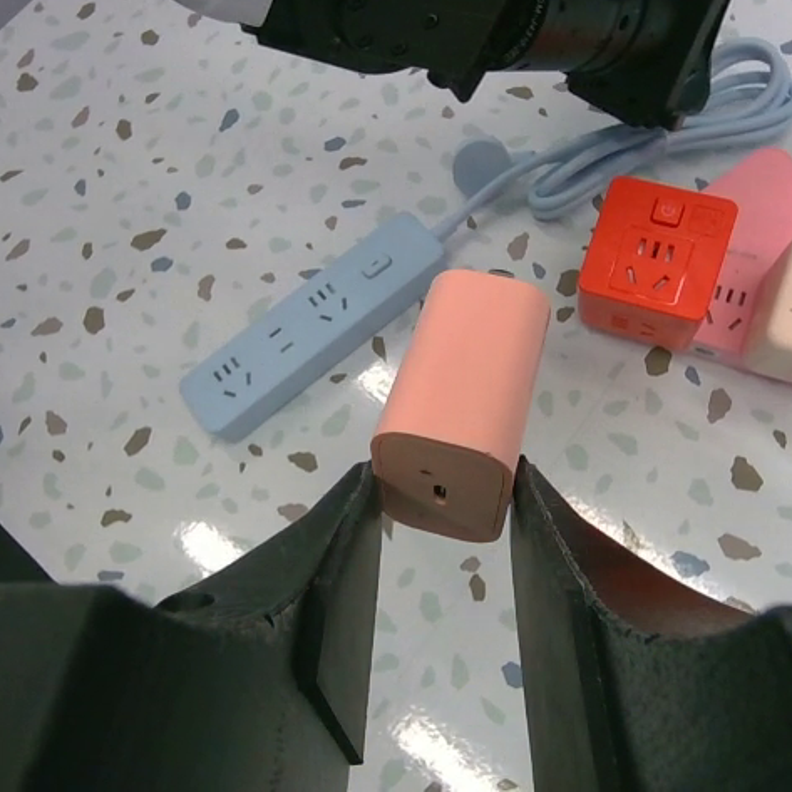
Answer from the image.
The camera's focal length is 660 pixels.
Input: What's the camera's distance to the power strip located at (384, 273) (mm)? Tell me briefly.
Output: The depth of the power strip located at (384, 273) is 386 mm.
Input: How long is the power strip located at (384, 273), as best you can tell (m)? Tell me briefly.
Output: The actual length of the power strip located at (384, 273) is close to 0.172 m.
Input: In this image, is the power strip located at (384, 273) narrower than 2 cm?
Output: Nope
